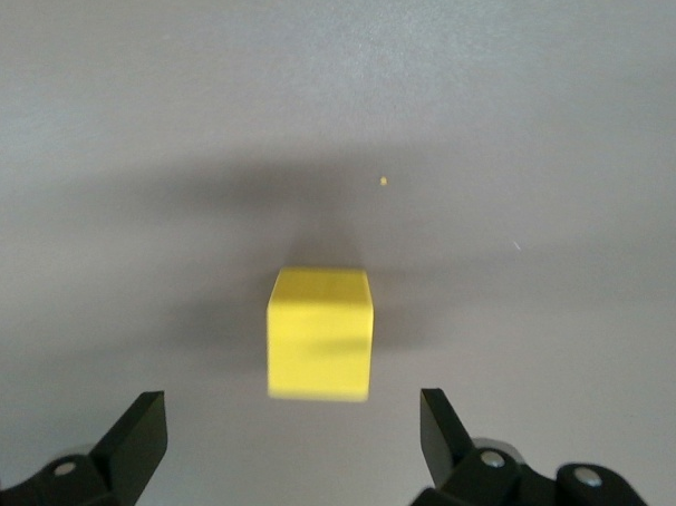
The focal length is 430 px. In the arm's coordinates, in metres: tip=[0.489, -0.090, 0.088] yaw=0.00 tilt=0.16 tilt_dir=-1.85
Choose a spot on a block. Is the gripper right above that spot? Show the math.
Block: at (319, 332)
Where the gripper would land: (302, 341)
Offset right in the picture: about 0.008 m
Offset up in the picture: about 0.005 m
Picture right, in the arm's axes = (cos(yaw), sin(yaw)) = (cos(0.00), sin(0.00)) = (1.000, 0.000)
Picture up, in the arm's axes = (-sin(yaw), cos(yaw)) = (0.000, 1.000)
Move = offset right * picture right + offset up * picture up = 0.008 * (1.000, 0.000) + 0.005 * (0.000, 1.000) = (0.008, 0.005) m
Target = tip + move = (0.489, -0.090) + (0.008, 0.005) = (0.497, -0.085) m
Distance to move = sqrt(0.008^2 + 0.005^2) = 0.009 m
Lined up (within 0.02 m)? 0.009 < 0.02, so yes
